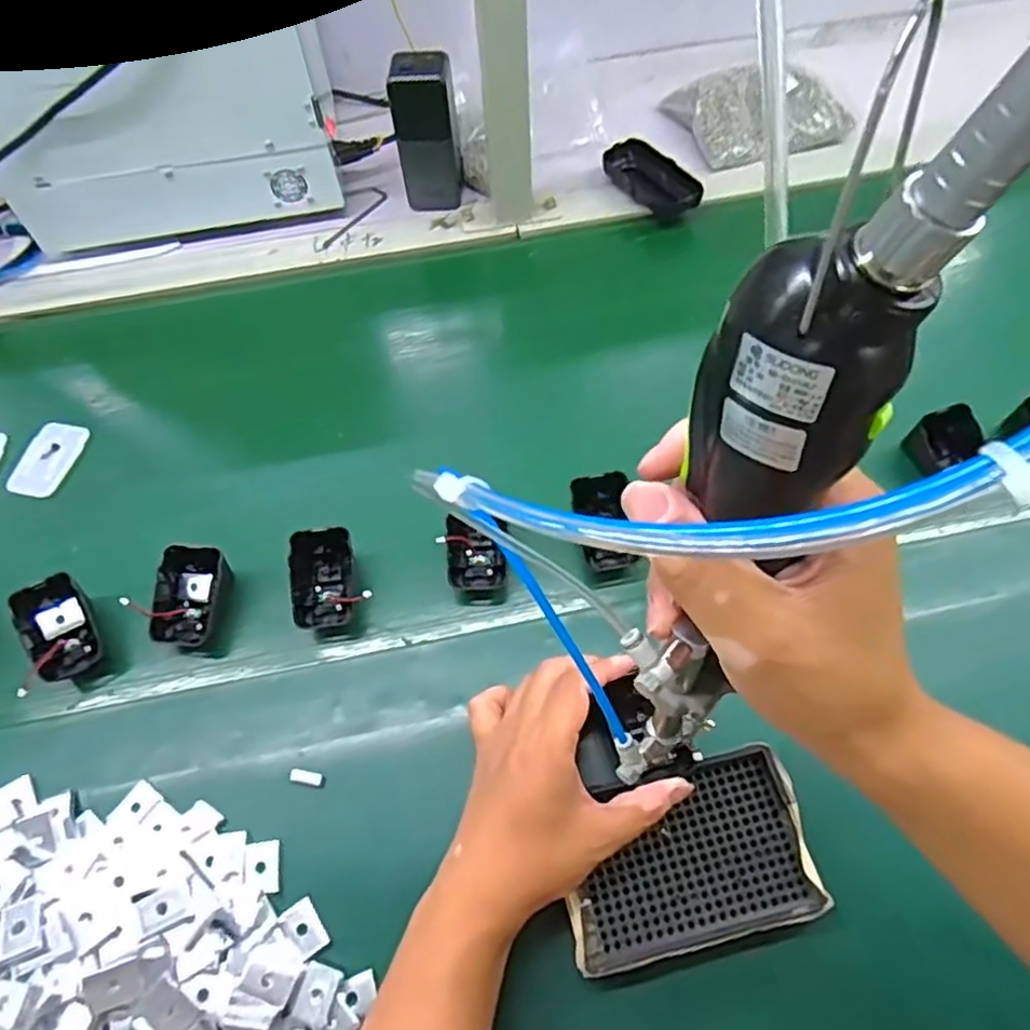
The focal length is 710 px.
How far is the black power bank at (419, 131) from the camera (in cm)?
68.4
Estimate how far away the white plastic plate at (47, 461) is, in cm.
59.2
